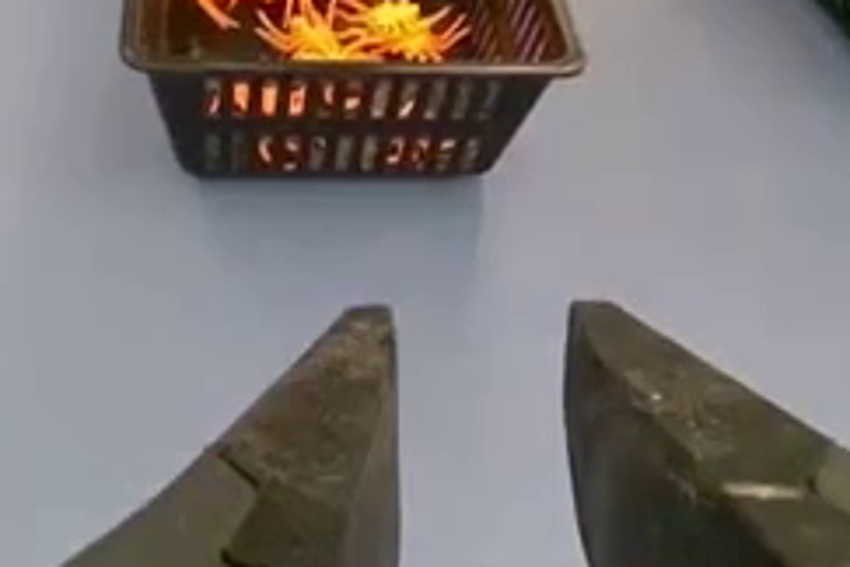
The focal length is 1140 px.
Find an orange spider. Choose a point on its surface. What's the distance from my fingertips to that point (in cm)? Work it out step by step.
Where the fingertips would meet: pixel (478, 372), depth ≈ 10.9 cm
Orange spider: pixel (414, 33), depth ≈ 34.9 cm
Ahead = object depth - fingertip depth = 34.9 - 10.9 = 24.0 cm
Right of the fingertips ≈ 0.4 cm
Down from the fingertips ≈ -6.3 cm
Straight-line distance = √(ahead² + right² + down²) = √(24.0² + 0.4² + (-6.3)²) = 24.8 cm
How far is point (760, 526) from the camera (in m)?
0.07
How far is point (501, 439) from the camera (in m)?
0.27
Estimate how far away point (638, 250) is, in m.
0.31
